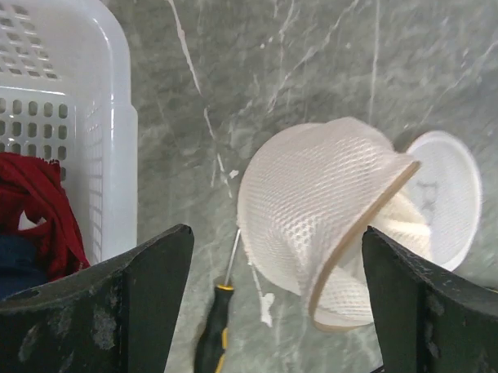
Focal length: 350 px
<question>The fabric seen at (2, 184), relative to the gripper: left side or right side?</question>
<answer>left</answer>
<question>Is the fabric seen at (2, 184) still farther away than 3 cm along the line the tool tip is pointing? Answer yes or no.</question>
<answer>yes</answer>
